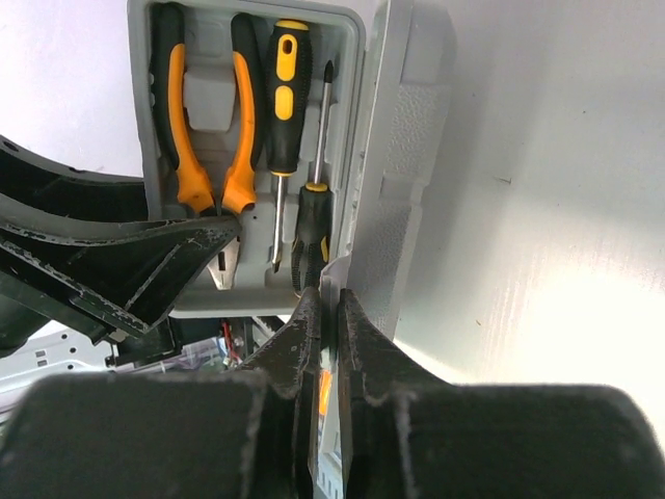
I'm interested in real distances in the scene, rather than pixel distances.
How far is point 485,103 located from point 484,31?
0.098 feet

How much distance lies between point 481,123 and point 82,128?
2.326 feet

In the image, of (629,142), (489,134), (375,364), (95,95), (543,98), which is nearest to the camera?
(375,364)

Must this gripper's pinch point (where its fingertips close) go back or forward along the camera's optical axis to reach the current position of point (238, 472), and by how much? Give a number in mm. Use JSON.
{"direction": "back", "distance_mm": 116}

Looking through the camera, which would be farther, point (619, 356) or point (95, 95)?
point (95, 95)

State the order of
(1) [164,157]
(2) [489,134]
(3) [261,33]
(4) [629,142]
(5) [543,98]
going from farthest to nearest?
(1) [164,157] > (3) [261,33] > (2) [489,134] > (5) [543,98] > (4) [629,142]

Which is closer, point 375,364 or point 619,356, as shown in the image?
point 375,364

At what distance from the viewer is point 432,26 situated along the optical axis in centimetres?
12.7

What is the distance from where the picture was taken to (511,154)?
17.5 cm

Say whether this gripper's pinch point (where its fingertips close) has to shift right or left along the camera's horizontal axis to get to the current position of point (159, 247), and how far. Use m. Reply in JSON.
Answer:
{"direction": "left", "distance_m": 0.093}

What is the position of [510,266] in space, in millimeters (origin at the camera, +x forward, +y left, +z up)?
(185, -80, -8)

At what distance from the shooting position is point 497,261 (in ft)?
0.625

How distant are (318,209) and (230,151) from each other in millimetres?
63

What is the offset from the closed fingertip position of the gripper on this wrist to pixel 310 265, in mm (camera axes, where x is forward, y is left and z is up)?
(115, 15, 6)

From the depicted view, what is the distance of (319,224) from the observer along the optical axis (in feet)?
0.835

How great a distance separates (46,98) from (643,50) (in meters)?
0.776

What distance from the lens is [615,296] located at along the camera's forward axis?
0.150 metres

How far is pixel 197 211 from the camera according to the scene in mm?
239

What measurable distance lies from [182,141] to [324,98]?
0.082 metres

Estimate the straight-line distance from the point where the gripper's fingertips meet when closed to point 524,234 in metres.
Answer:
0.091

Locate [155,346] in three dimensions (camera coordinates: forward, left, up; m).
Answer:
(0.486, 0.217, -0.117)

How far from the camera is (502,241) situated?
18.7 cm

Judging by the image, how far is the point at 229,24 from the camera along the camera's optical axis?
20.2cm

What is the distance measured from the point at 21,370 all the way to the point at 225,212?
0.352m

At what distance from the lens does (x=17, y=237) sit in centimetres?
17.1

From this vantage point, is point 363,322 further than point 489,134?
No

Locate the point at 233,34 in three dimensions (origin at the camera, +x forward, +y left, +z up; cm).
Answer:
(20.1, 5.1, 10.7)
